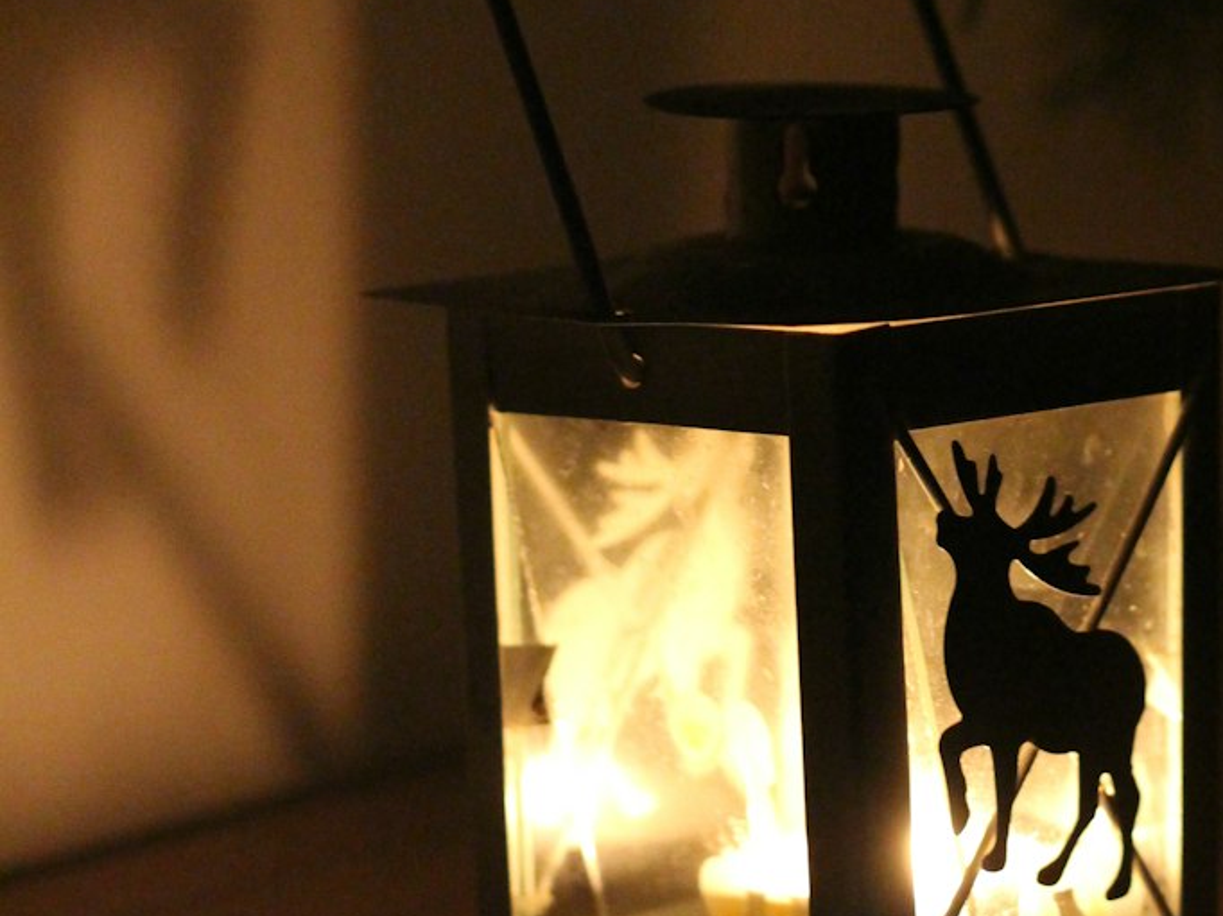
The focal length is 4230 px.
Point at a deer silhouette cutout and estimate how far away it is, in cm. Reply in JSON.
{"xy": [1033, 667], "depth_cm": 49.5}
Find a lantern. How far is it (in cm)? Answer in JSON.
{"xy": [834, 581], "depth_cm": 48.3}
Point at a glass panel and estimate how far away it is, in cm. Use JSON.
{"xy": [1046, 685], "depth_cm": 49.5}
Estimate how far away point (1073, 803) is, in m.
0.504
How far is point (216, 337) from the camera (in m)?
0.610
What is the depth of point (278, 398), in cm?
61.9
